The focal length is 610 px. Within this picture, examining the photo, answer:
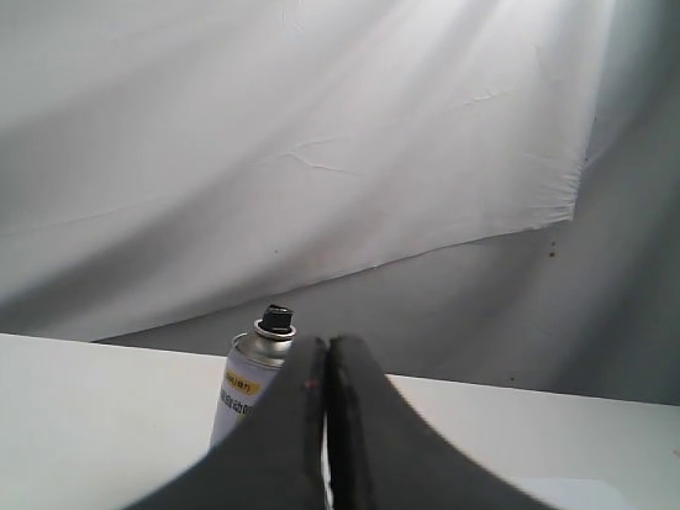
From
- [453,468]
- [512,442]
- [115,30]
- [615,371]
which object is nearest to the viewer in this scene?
[453,468]

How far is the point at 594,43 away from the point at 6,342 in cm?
97.0

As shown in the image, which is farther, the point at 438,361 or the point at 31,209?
the point at 438,361

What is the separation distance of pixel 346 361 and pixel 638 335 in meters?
1.269

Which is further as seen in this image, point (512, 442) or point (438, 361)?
point (438, 361)

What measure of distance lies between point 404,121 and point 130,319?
0.530 metres

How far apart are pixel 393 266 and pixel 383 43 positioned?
36.3cm

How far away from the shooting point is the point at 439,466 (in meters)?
0.074

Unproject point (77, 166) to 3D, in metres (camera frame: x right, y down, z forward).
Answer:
(-0.367, -0.124, 0.841)

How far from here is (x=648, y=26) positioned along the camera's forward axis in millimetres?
1049

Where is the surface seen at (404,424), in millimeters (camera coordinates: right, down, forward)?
(9, 23, 85)

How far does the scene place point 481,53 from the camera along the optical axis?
0.984 metres

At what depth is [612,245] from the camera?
1.161 meters

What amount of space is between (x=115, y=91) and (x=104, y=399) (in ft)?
1.464

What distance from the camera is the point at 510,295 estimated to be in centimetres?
113.7

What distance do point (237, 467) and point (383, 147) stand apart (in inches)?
36.60

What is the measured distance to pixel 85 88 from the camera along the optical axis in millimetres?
815

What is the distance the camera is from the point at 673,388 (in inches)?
50.42

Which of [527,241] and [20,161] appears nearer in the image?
[20,161]

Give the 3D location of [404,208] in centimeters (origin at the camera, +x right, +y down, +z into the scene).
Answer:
(10.8, -7.9, 102.1)

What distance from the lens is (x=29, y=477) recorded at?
1.486 feet

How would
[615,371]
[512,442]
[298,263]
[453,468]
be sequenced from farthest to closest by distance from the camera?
[615,371], [298,263], [512,442], [453,468]

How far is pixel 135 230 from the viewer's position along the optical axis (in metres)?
0.887
